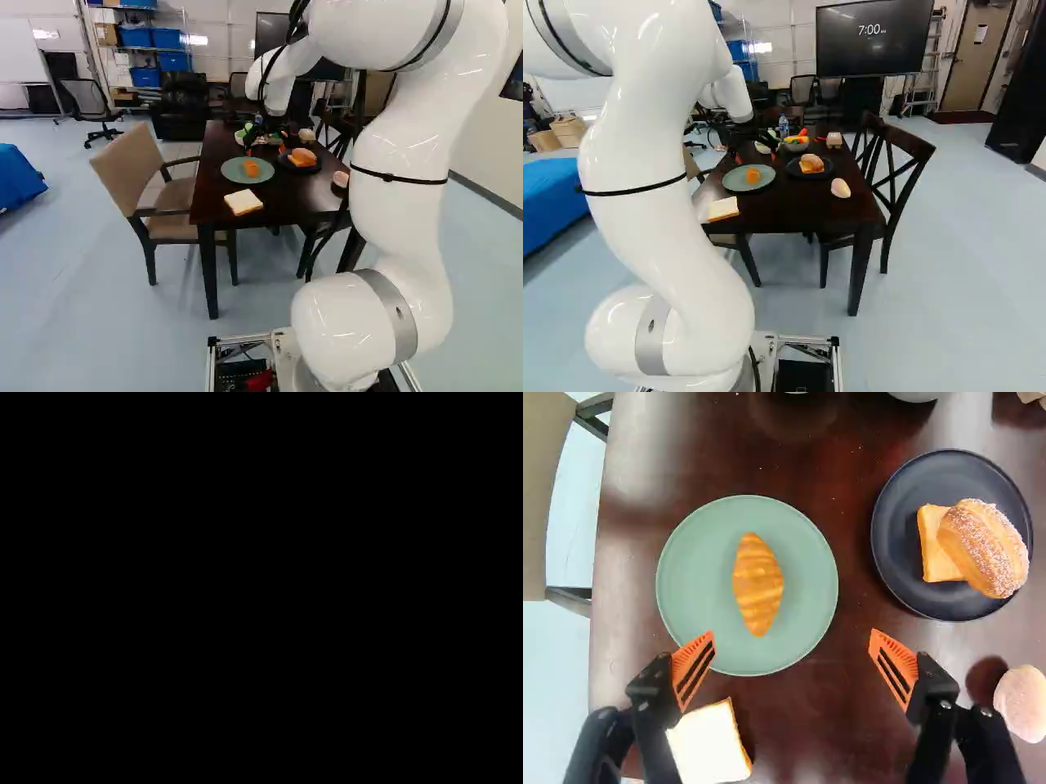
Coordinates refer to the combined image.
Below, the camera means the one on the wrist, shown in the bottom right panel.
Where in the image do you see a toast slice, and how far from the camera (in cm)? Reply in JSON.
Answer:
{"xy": [934, 538], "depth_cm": 27.0}

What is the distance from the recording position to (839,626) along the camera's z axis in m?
0.293

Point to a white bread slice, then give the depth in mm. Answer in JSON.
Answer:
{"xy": [707, 744], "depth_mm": 274}

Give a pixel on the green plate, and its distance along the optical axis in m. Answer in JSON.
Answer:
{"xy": [689, 560], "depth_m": 0.276}

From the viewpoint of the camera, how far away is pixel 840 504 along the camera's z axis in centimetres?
28.7

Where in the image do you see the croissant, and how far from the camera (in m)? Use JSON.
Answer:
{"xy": [757, 584], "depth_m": 0.244}

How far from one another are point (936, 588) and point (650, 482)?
454 millimetres

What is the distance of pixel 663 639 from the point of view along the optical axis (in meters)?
0.288

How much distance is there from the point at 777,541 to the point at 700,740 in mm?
303

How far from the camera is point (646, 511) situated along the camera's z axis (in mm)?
281

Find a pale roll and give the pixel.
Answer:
[1023,701]

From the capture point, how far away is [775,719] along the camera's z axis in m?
0.294

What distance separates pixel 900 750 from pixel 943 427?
50.4 cm

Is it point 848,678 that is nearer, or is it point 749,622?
point 749,622

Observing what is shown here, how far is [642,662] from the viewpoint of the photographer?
0.947 ft

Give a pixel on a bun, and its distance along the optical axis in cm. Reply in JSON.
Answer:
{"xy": [983, 548], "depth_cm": 21.9}

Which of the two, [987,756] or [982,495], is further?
[982,495]

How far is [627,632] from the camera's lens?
0.286m

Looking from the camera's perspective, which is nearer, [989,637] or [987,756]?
[987,756]

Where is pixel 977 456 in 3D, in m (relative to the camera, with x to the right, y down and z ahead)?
(0.269, -0.213, 0.271)

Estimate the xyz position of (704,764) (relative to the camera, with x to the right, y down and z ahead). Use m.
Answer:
(-0.126, 0.234, 0.275)

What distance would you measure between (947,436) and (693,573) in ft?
1.434

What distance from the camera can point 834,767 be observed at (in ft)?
0.976
